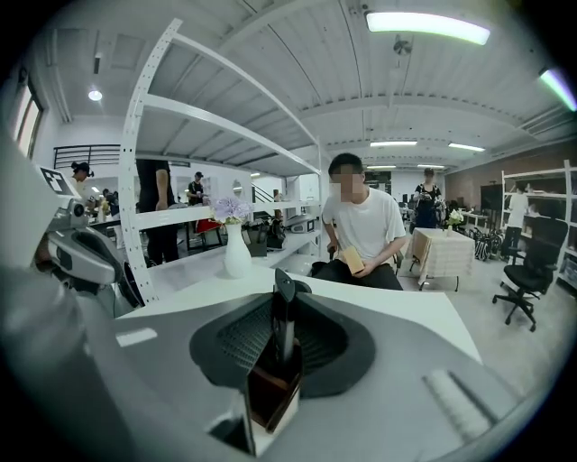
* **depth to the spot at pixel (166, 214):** 0.37 metres
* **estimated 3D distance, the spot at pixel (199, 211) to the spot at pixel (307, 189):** 5.37 metres
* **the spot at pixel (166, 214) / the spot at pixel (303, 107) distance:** 2.98 metres
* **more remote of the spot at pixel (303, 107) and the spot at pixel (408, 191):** The spot at pixel (408, 191)
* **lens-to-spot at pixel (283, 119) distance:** 1.13 metres
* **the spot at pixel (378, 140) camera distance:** 3.24 metres
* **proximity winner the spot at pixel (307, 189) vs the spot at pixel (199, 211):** The spot at pixel (199, 211)
